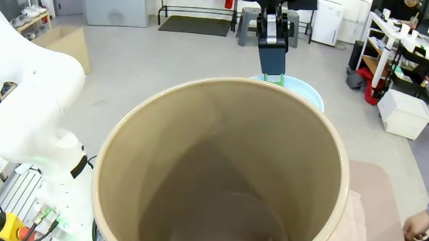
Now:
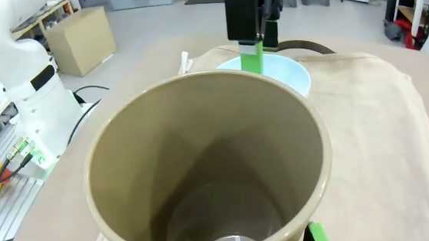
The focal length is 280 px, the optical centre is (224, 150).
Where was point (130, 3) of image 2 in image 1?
[105, 20]
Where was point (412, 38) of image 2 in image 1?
[372, 89]
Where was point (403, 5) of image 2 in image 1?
[368, 54]
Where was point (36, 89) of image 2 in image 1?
[74, 177]
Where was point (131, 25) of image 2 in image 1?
[104, 44]
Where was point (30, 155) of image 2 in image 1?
[56, 222]
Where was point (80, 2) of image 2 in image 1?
[55, 10]
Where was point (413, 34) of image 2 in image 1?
[374, 85]
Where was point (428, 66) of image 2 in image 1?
[375, 179]
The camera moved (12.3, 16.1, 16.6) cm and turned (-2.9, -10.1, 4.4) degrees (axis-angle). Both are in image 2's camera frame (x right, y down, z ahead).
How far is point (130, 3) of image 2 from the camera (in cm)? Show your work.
Match in image 1: (105, 20)
Lens distortion: too large to triangulate
Depth by eye: about 342.2 cm
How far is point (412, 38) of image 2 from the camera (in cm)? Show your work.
Match in image 1: (372, 89)
Lens distortion: too large to triangulate
Depth by eye: about 196.0 cm
